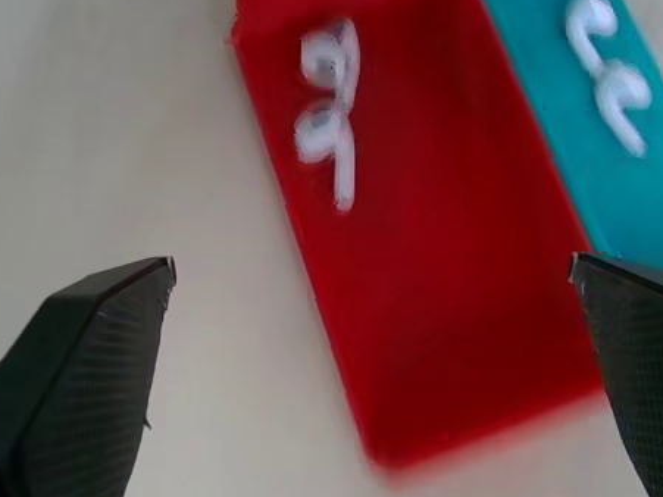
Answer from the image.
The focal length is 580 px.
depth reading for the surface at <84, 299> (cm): 8
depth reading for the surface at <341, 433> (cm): 18
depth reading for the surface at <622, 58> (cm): 22
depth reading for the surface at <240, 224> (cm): 20
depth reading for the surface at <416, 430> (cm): 18
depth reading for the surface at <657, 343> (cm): 8
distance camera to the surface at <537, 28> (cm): 22
